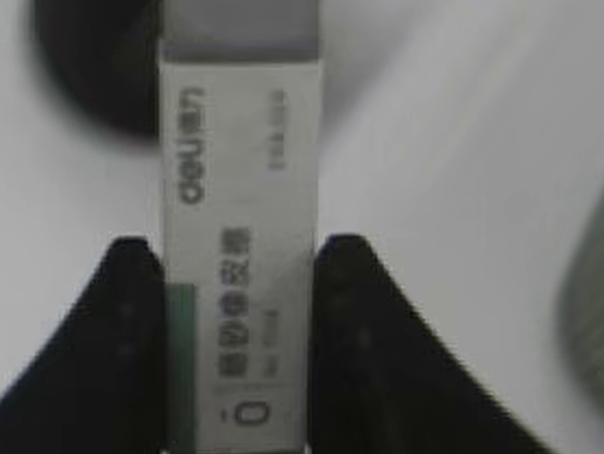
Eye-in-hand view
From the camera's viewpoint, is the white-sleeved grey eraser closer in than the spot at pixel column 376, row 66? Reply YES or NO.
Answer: YES
